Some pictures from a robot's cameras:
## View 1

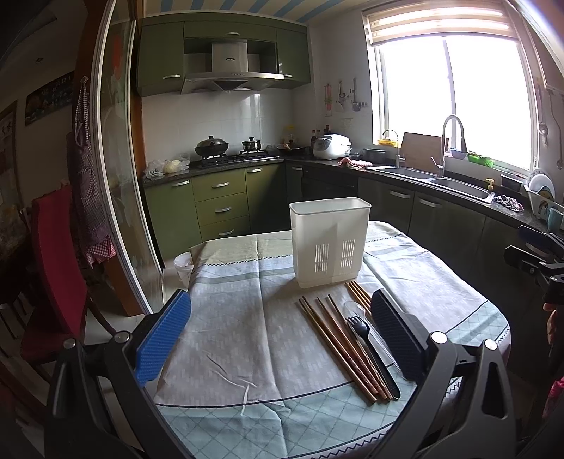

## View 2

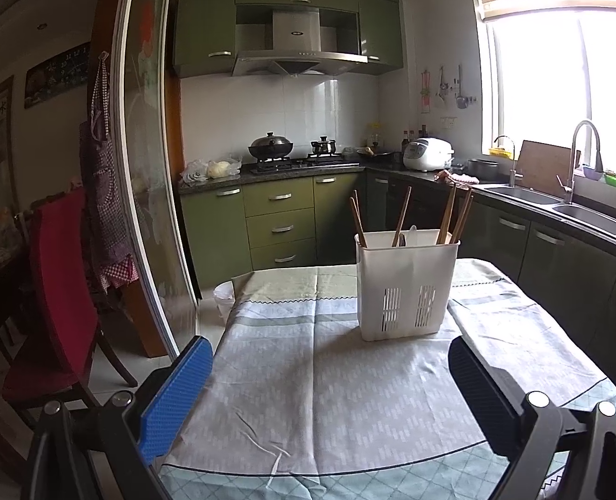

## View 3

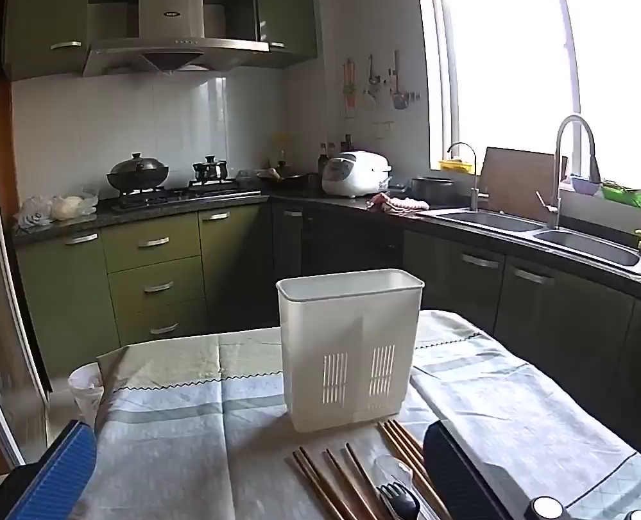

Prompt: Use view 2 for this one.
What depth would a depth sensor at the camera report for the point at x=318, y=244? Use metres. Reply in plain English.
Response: Close to 2.086 m.

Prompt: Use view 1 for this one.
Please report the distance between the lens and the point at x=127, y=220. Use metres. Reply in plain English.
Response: Its depth is about 0.904 m.

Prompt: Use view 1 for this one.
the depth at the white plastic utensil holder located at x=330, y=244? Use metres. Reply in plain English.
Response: It's roughly 0.382 m from the lens.

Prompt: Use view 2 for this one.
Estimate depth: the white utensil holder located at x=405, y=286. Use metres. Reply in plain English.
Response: It's about 0.381 m away.

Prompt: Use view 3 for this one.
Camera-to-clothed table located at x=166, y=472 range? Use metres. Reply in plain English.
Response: About 0.325 m from the camera.

